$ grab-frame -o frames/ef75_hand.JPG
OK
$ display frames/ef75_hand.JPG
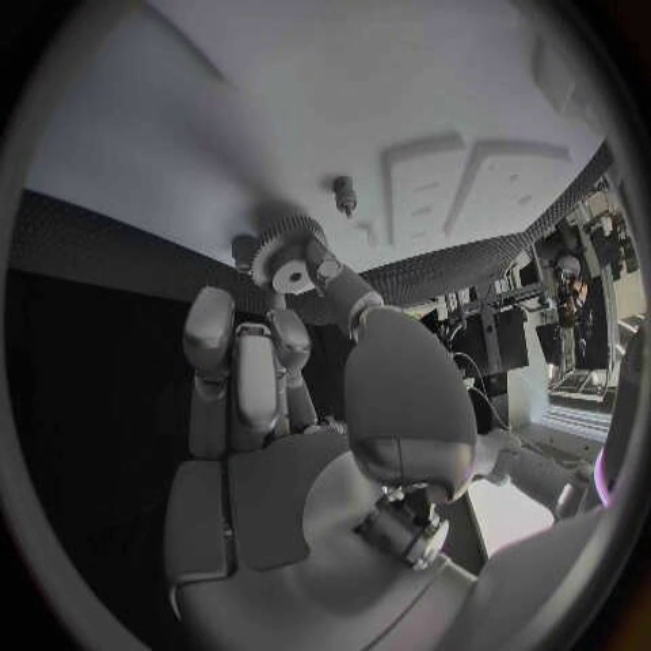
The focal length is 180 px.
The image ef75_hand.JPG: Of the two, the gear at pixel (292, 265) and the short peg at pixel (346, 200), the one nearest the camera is the short peg.
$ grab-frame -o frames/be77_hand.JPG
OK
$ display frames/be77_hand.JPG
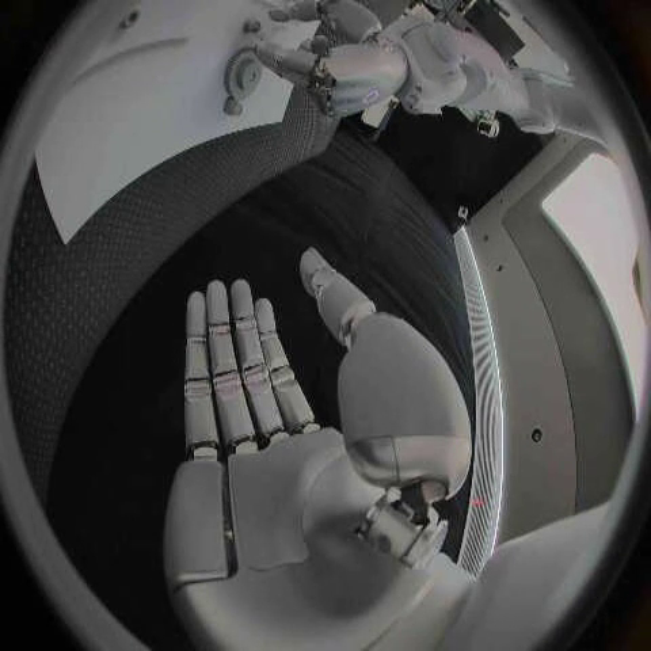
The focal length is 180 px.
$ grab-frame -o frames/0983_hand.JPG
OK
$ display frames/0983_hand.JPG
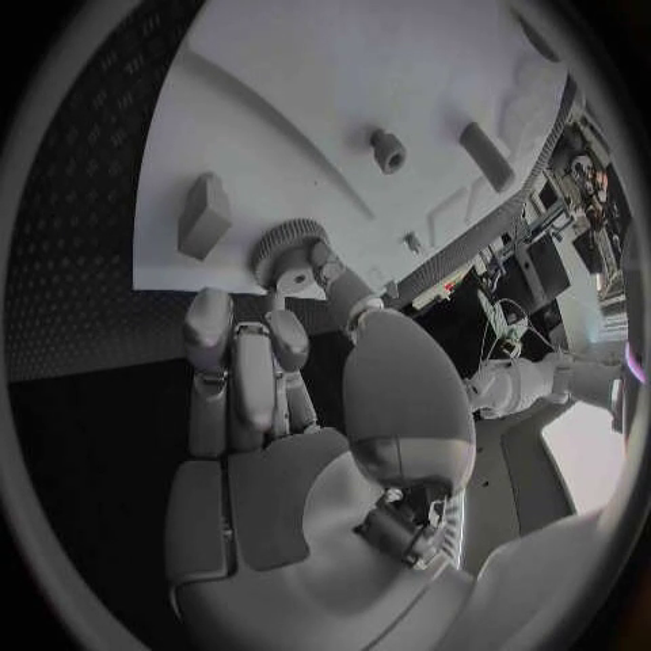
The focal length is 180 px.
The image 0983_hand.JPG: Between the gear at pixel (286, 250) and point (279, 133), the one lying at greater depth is the gear at pixel (286, 250).
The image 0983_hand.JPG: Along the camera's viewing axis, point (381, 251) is twenty centimetres out.
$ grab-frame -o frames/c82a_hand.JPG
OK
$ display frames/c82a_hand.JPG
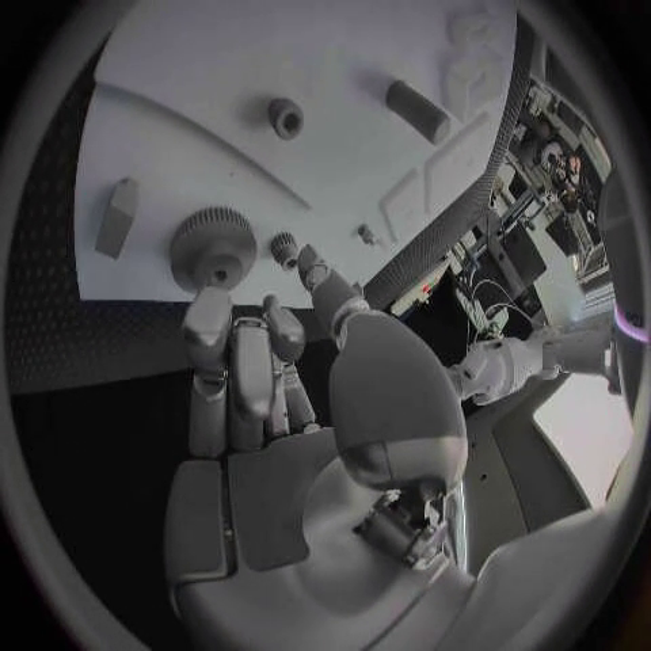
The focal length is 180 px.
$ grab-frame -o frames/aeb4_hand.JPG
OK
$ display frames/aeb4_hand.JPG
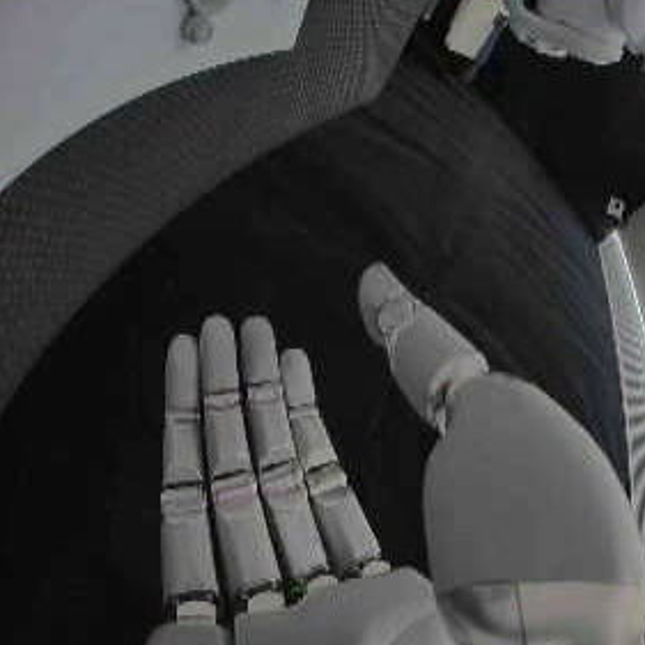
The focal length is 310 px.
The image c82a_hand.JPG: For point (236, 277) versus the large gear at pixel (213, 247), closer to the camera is the large gear at pixel (213, 247).
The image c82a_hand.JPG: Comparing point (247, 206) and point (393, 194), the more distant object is point (393, 194).
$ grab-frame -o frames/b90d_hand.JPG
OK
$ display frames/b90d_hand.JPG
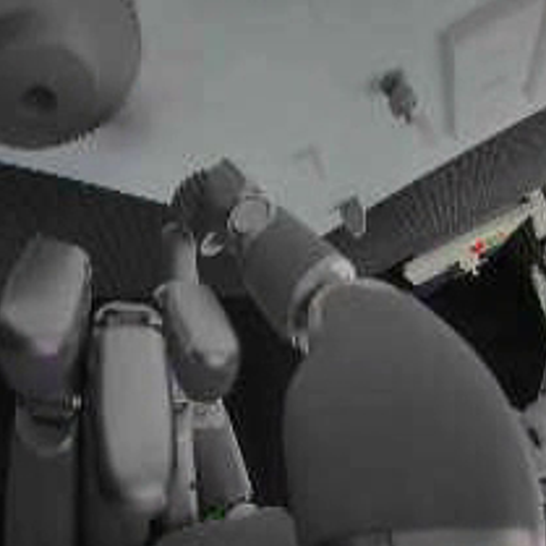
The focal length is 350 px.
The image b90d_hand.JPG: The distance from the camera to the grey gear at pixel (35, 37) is six centimetres.
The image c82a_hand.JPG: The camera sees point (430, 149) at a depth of thirteen centimetres.
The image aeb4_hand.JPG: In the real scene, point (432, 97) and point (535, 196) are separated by eighty-three centimetres, point to point.
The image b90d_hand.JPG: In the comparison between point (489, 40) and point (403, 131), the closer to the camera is point (489, 40).
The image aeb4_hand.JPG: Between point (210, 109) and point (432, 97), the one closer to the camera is point (210, 109).
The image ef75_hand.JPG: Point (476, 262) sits twenty-seven centimetres from the camera.
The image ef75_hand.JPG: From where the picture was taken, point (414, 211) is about thirteen centimetres away.
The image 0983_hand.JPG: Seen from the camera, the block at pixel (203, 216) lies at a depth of five centimetres.
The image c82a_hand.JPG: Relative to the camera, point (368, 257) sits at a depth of twenty-six centimetres.
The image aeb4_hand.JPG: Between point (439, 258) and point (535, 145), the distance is one hundred eighty-eight centimetres.
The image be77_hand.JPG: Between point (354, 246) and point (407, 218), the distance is ninety centimetres.
